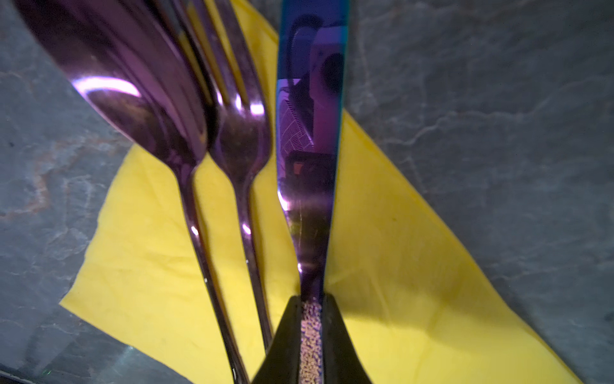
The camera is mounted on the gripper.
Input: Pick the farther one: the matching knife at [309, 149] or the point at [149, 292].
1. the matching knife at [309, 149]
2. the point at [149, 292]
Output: 2.
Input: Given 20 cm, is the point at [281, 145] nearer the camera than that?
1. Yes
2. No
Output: 1.
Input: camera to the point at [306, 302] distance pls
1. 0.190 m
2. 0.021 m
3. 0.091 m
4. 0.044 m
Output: 3.
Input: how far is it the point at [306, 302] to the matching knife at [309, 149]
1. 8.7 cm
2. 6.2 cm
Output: 2.
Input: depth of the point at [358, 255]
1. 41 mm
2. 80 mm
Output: 2.
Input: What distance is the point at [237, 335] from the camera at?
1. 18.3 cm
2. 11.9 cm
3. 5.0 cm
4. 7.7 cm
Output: 2.
